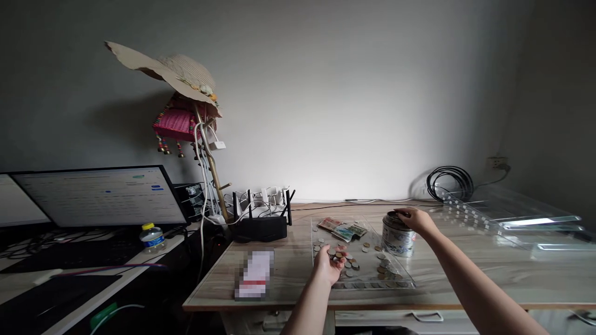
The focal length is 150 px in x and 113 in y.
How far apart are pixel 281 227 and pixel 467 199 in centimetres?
115.5

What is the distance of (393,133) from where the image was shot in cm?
124.7

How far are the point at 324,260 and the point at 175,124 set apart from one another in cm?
85.2

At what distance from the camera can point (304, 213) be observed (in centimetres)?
84.7

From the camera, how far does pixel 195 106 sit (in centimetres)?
63.4

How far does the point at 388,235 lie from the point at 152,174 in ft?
3.020

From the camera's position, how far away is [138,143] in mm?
897

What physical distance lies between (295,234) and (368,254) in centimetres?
29.7

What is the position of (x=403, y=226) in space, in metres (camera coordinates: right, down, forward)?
(0.308, 0.248, 0.447)

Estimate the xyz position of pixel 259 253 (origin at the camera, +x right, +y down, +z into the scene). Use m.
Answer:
(-0.158, 0.410, 0.514)

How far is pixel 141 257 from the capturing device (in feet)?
1.864

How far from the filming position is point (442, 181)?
959 millimetres

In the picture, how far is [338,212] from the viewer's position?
0.828 meters

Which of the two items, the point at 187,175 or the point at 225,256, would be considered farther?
the point at 187,175

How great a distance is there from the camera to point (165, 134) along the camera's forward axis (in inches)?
27.15

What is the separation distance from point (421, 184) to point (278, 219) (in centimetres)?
94.0

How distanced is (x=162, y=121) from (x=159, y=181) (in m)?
0.330

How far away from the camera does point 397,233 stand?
45.8 centimetres

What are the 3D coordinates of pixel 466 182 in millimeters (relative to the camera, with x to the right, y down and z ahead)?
(1067, 142, 950)
